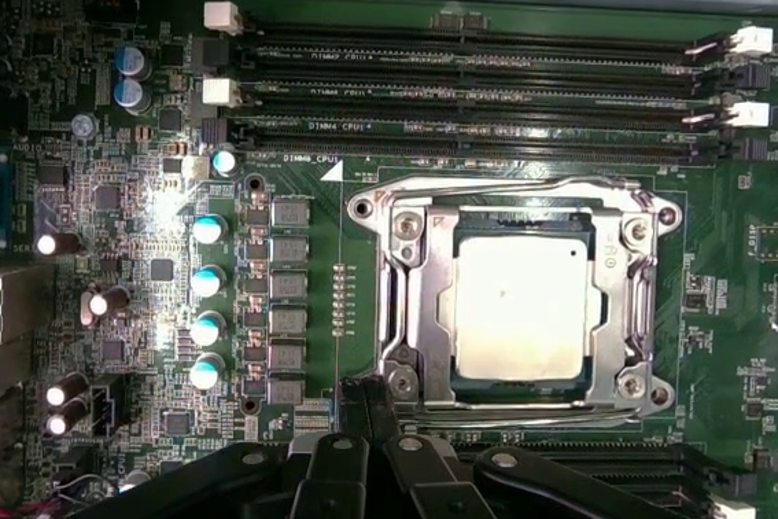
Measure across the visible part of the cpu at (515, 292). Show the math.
Actual size ≈ 4.3 cm
Edges: (511, 379), (519, 235)
Size in the image = √((519 - 511)² + (379 - 235)²) = 144 px
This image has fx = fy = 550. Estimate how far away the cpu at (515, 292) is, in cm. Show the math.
Depth = focal length × actual size / size in the image = 550 × 4.3 / 144 = 16.4 cm
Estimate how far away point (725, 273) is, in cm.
17.1
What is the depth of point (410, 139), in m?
0.164
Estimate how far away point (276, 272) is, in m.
0.159
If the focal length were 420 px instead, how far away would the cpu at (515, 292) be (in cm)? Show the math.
Depth = focal length × actual size / size in the image = 420 × 4.3 / 144 = 12.5 cm
